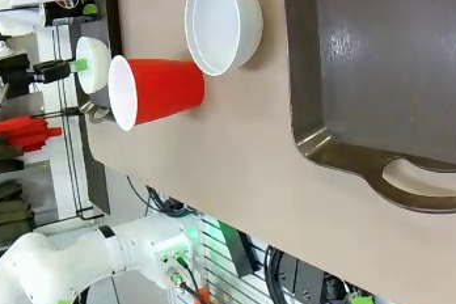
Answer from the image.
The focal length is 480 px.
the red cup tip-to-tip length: 128 mm
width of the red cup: 77 mm
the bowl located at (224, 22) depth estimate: 539 mm
